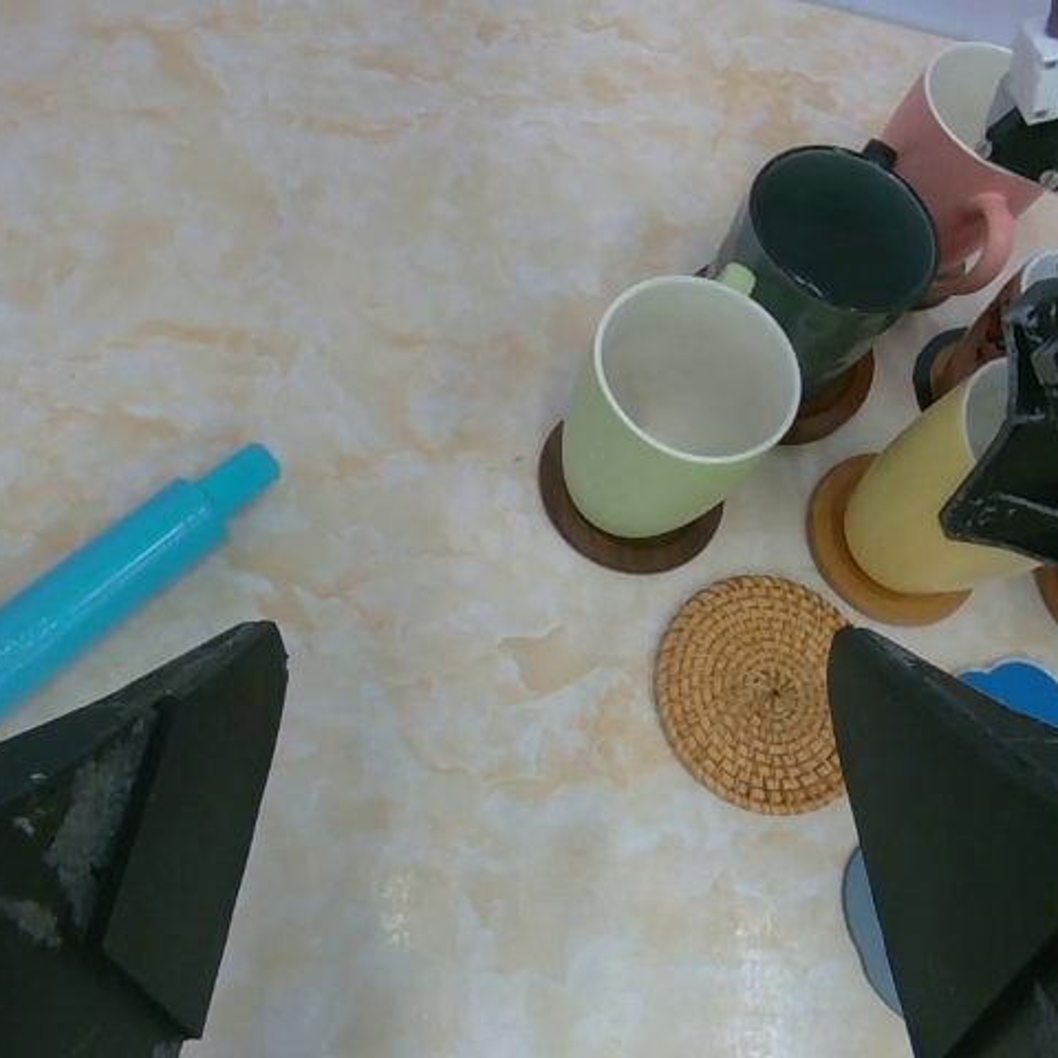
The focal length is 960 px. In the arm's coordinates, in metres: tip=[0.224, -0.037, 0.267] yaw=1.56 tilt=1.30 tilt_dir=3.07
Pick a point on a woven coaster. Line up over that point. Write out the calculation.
Woven coaster: at (743, 706)
Where the gripper would land: (424, 835)
Gap right in the picture ~ 0.136 m
Gap up in the picture ~ 0.056 m
Picture right, in the arm's axes = (cos(yaw), sin(yaw)) = (cos(1.56), sin(1.56)) = (0.011, 1.000)
Picture up, in the arm's axes = (-sin(yaw), cos(yaw)) = (-1.000, 0.011)
Move = gap right * picture right + gap up * picture up = 0.136 * (0.011, 1.000) + 0.056 * (-1.000, 0.011) = (-0.055, 0.137) m
New position = tip + move = (0.224, -0.037) + (-0.055, 0.137) = (0.169, 0.100) m
Length of the move = sqrt((-0.055)**2 + 0.137**2) = 0.148 m
Lined up already (within 0.02 m)? 0.148 >= 0.02, so no
